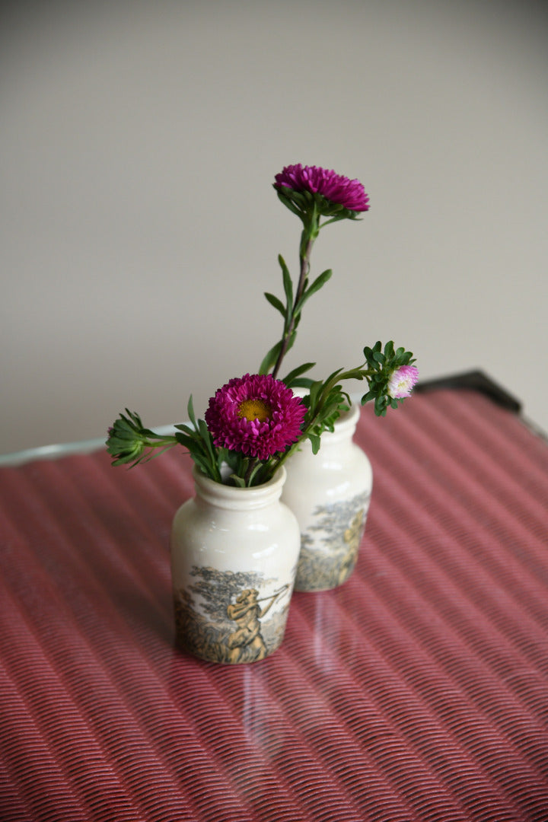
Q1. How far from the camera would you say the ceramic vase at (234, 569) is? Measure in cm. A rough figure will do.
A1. 73 cm

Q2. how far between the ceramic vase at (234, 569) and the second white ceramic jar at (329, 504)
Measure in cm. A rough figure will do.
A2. 9 cm

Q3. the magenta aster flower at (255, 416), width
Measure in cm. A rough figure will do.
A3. 5 cm

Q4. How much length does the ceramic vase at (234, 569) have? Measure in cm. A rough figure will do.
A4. 9 cm

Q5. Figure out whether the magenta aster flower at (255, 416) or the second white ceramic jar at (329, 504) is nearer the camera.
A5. The magenta aster flower

